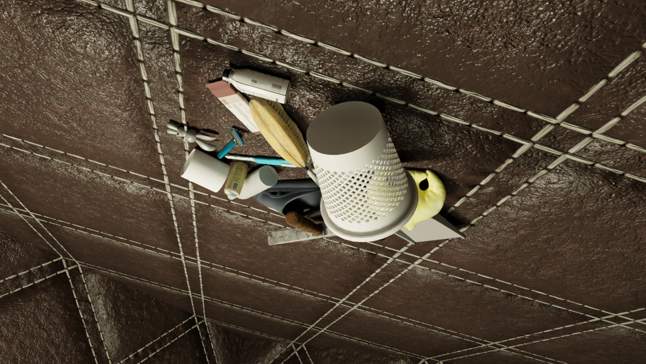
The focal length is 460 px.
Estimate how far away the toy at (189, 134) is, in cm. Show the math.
Endpoints: (166, 129), (216, 147)
Real size ≈ 11.5 cm
Apparent size = √((216 − 166)² + (147 − 129)²) = 53 px
Distance from the camera = focal length × real size / apparent size = 460 × 11.5 / 53 = 99.8 cm
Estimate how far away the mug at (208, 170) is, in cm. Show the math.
Endpoints: (185, 161), (225, 181)
Real size ≈ 10.8 cm
Apparent size = √((225 − 185)² + (181 − 161)²) = 45 px
Distance from the camera = focal length × real size / apparent size = 460 × 10.8 / 45 = 110.4 cm
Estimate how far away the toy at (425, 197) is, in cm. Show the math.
Endpoints: (415, 170), (410, 230)
Real size ≈ 13.1 cm
Apparent size = √((415 − 410)² + (230 − 170)²) = 60 px
Distance from the camera = focal length × real size / apparent size = 460 × 13.1 / 60 = 100.4 cm
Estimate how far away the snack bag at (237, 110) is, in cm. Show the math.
Endpoints: (210, 83), (260, 133)
Real size ≈ 13.9 cm
Apparent size = √((260 − 210)² + (133 − 83)²) = 71 px
Distance from the camera = focal length × real size / apparent size = 460 × 13.9 / 71 = 90.1 cm
